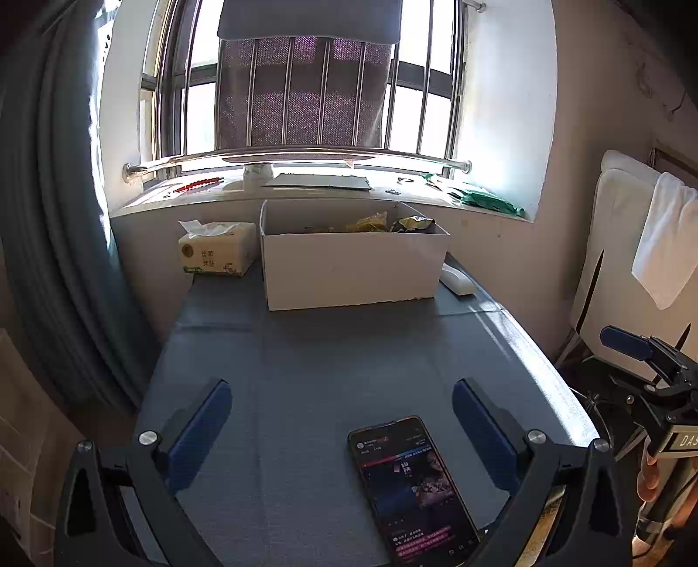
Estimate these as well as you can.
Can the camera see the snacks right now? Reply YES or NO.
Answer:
YES
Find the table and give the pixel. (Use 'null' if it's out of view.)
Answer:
(x=331, y=366)
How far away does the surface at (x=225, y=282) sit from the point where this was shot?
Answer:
approx. 451 millimeters
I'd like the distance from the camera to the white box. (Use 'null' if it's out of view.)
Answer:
approx. 384 millimeters
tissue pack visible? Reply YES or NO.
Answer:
YES
